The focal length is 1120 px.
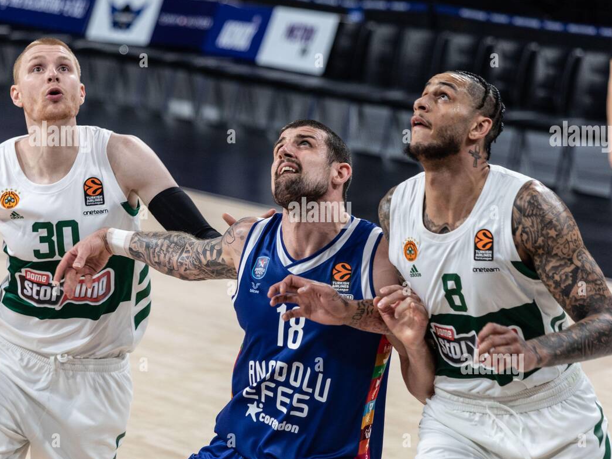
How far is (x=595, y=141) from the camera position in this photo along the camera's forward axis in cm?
1150

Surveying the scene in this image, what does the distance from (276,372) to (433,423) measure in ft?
1.83

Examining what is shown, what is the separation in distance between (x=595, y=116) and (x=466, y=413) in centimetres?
773

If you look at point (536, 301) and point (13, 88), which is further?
point (13, 88)

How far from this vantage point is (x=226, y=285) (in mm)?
8332

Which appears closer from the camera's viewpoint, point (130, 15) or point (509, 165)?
point (509, 165)

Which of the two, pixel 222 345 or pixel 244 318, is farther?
pixel 222 345

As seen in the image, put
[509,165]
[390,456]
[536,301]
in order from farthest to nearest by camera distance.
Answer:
1. [509,165]
2. [390,456]
3. [536,301]

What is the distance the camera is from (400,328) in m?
3.53

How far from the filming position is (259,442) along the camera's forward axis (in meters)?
3.73

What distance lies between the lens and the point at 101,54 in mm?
14485

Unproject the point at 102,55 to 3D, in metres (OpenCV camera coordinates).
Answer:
(-2.62, -2.24, 14.49)

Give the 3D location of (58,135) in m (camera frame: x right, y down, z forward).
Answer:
(-0.94, -0.35, 4.25)

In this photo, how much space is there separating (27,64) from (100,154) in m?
0.43

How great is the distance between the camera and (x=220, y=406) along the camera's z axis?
19.9 feet

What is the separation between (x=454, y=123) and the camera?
365 centimetres

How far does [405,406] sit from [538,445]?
2.58m

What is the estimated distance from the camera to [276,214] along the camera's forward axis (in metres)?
4.06

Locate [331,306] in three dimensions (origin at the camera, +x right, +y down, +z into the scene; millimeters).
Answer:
(80, 237, 3470)

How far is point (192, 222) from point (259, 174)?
25.0 ft

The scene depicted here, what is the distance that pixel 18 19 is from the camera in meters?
16.0

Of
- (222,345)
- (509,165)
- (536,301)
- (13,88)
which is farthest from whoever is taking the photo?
(509,165)

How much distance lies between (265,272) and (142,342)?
341 cm
